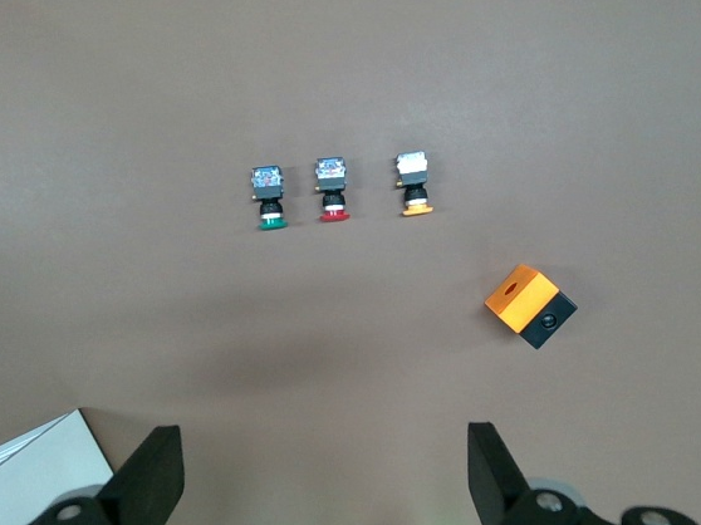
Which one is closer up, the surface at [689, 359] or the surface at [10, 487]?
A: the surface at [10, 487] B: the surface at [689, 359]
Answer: A
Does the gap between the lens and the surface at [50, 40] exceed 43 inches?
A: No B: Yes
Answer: A
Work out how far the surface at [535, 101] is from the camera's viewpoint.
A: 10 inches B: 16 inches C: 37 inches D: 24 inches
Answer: D
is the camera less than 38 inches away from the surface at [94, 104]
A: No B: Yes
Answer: B
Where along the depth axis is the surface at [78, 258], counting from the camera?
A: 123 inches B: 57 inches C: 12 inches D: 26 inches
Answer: D
